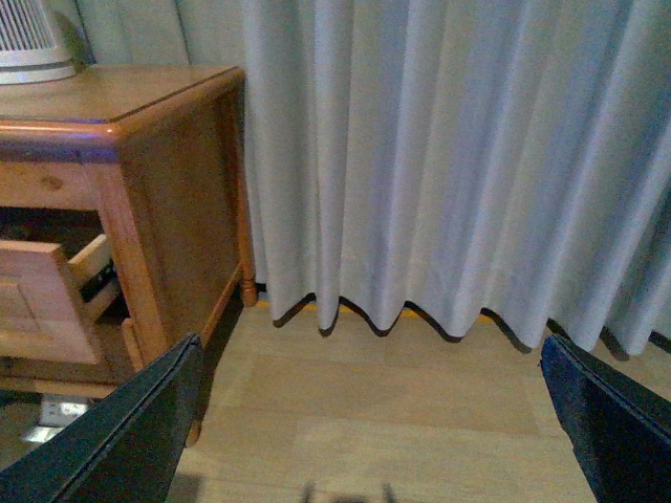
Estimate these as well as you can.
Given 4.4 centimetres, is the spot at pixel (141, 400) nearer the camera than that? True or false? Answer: False
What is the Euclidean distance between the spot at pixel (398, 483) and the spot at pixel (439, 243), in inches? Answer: Somewhere around 16.9 inches.
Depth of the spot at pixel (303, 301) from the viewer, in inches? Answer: It's roughly 39.8 inches from the lens.
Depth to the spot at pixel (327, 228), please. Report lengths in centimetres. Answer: 77.2 centimetres.
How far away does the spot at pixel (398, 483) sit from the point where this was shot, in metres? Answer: I'd estimate 0.625 metres.
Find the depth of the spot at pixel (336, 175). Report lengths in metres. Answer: Somewhere near 0.719 metres.
